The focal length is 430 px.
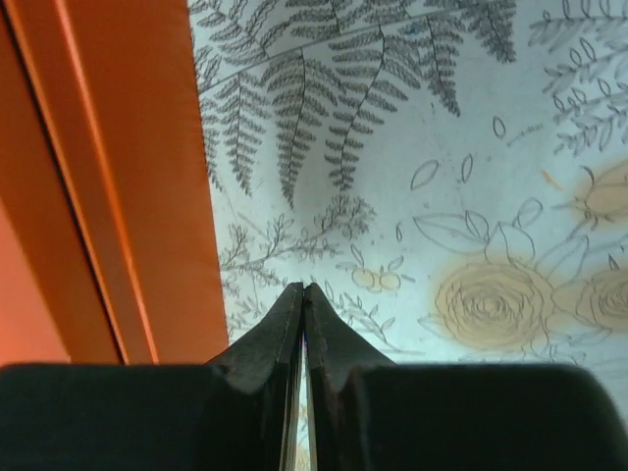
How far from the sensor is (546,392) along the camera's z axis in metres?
0.033

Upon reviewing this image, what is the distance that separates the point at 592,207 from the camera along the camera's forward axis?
12.7 cm

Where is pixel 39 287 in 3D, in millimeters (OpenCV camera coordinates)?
(-73, 14, 110)

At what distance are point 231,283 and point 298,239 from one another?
0.045 m

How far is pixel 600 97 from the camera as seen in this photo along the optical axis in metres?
0.113

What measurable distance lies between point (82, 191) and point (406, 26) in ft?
0.323

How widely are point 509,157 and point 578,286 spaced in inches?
2.00

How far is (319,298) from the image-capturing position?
0.408ft

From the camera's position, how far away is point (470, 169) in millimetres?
132

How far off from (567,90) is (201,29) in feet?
0.361

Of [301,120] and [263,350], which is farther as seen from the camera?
[301,120]

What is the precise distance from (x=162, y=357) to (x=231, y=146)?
83mm

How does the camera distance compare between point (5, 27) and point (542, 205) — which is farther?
point (542, 205)

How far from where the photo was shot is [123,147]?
0.119 m

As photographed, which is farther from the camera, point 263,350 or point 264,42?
point 264,42

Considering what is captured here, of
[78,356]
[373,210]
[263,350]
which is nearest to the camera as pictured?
[263,350]

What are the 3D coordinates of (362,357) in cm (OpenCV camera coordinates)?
(0.9, 2.4, 8.2)

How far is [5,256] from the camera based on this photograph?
0.107 meters

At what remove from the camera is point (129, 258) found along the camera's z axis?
13.1 cm

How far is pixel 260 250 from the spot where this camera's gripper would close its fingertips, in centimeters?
3.5

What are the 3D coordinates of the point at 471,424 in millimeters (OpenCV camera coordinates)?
(12, 14, 31)

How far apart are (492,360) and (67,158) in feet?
0.526

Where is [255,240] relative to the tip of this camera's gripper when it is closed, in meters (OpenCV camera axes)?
(-0.020, -0.018, 0.025)

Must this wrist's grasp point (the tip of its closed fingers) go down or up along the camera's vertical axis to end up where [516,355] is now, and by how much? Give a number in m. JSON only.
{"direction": "down", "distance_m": 0.026}

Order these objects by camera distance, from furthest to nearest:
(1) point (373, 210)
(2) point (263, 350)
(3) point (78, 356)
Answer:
(1) point (373, 210) > (3) point (78, 356) > (2) point (263, 350)

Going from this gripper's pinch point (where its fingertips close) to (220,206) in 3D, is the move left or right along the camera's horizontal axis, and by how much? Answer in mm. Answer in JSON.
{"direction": "left", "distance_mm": 34}

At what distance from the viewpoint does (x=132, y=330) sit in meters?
0.141
